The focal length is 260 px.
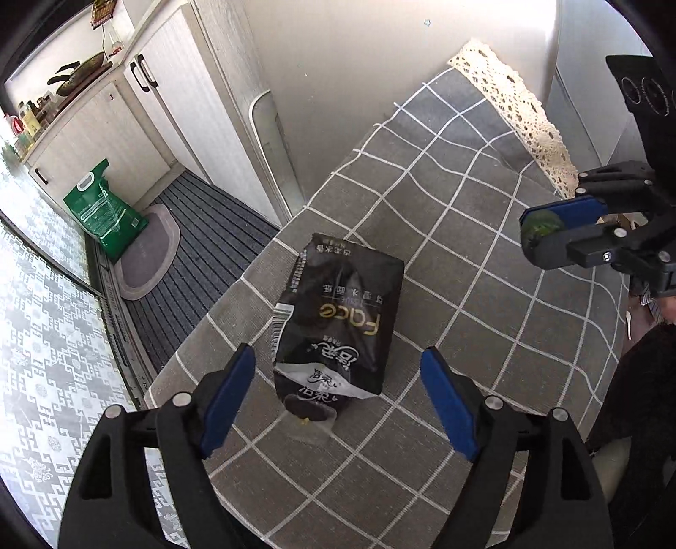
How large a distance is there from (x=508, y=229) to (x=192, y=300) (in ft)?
2.616

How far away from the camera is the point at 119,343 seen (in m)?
0.563

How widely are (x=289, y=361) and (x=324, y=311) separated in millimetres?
28

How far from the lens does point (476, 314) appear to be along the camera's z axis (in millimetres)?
134

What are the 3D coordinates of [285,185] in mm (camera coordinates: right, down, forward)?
(-114, -216, 559)

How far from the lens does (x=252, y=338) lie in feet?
0.447

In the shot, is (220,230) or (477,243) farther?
(220,230)

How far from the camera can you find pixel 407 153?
17.6 centimetres

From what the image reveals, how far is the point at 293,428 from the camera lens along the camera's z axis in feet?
0.379

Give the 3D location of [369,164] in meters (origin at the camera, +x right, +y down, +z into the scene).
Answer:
(0.025, -0.084, 0.175)

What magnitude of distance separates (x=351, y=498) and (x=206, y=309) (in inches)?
27.97

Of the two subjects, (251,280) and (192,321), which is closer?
(251,280)

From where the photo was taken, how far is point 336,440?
0.366 ft

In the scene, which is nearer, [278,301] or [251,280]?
[278,301]

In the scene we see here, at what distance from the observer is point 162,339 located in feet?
2.183

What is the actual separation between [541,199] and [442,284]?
0.367 feet

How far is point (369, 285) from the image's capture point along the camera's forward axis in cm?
12.2

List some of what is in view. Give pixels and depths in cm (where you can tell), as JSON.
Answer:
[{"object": "black tissue pack", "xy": [342, 312], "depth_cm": 11.7}, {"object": "grey checked tablecloth", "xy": [464, 236], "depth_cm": 15.7}, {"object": "green bag", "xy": [101, 210]}]
